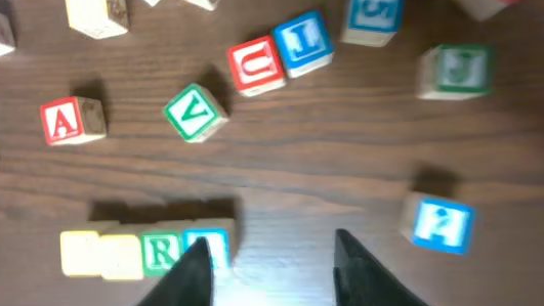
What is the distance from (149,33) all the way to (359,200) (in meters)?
0.204

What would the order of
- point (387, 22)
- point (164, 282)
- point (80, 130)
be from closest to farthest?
1. point (164, 282)
2. point (387, 22)
3. point (80, 130)

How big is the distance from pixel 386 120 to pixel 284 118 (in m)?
0.073

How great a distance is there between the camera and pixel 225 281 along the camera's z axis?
25.4 centimetres

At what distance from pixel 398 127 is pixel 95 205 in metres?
0.239

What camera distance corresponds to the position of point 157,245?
0.227 meters

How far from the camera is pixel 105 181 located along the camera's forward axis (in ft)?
0.856

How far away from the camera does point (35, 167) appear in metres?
0.267

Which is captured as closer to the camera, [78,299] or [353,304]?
[353,304]

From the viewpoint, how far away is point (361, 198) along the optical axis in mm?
242

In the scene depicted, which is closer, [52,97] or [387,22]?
[387,22]

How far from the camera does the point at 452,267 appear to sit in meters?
0.237

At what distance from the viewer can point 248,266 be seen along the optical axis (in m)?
0.252

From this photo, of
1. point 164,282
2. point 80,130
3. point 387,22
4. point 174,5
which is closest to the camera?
point 164,282

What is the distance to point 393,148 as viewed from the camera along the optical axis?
238 mm

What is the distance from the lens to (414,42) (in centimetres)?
23.4

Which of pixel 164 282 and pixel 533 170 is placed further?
pixel 533 170

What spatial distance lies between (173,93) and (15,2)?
159 millimetres

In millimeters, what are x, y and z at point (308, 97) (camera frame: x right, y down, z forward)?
(27, -41, 243)

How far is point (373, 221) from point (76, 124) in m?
0.222

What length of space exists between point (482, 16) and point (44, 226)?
0.366 metres

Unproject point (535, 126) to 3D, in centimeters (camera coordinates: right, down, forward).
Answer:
(17.9, -1.8, 22.9)

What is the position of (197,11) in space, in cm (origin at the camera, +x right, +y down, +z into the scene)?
(-5.7, -10.8, 24.9)
